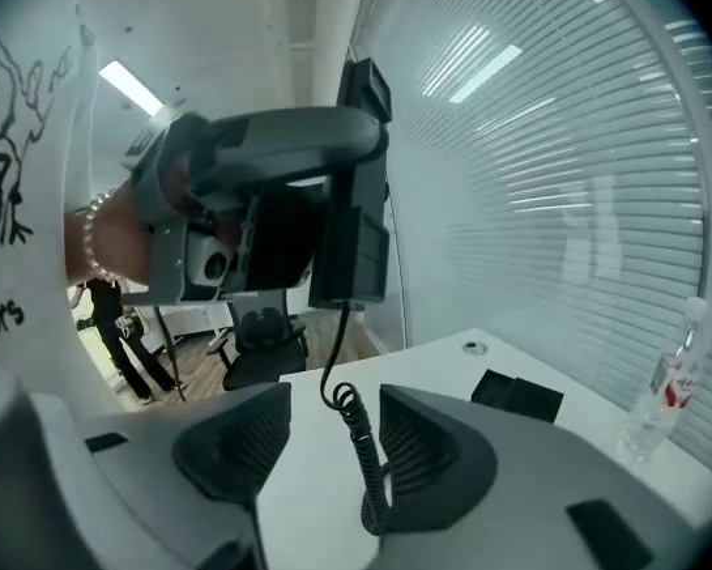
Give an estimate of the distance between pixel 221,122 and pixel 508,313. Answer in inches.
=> 26.0 inches.
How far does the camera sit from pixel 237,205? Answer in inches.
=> 4.9 inches.
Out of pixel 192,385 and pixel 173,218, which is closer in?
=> Pixel 173,218.
